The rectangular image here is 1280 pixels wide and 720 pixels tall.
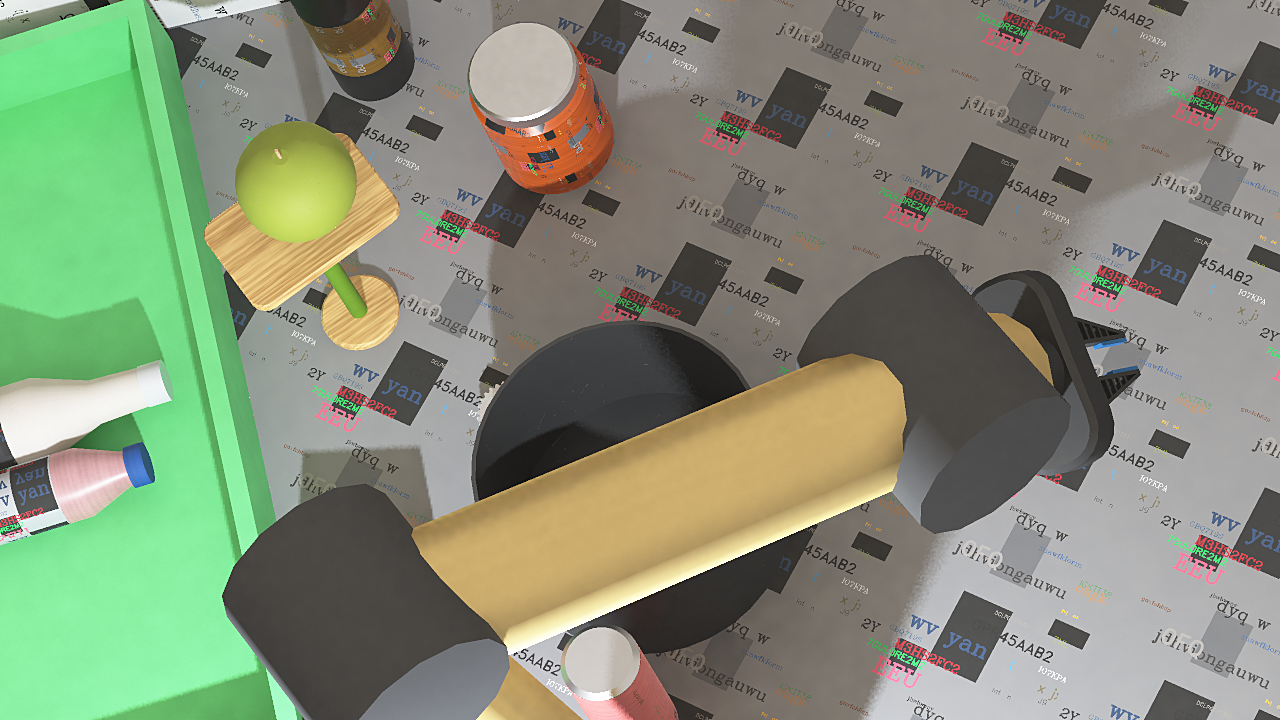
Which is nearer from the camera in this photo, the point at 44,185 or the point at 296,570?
the point at 296,570

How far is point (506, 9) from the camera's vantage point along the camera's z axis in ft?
10.591

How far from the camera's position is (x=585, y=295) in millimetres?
3122

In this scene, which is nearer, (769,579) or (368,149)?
(769,579)

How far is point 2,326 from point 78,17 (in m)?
0.231

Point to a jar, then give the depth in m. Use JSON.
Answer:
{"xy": [540, 108], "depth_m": 3.054}

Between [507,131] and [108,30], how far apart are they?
0.337 m

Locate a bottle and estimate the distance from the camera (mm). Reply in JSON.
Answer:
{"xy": [67, 488], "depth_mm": 3088}

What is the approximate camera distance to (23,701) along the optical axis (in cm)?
308.3

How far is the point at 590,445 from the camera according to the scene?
3070mm

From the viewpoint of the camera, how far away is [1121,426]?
9.837ft

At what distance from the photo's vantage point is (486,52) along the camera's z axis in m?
3.080

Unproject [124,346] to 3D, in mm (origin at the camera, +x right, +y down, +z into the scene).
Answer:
(-370, -10, 3178)

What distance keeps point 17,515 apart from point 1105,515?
75.6 cm

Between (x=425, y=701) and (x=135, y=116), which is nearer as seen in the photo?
(x=425, y=701)

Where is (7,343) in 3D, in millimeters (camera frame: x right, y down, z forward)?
(-457, -12, 3199)

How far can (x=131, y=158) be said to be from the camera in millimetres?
3240

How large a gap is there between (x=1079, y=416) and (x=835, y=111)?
65.0cm

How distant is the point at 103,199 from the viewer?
323.1cm
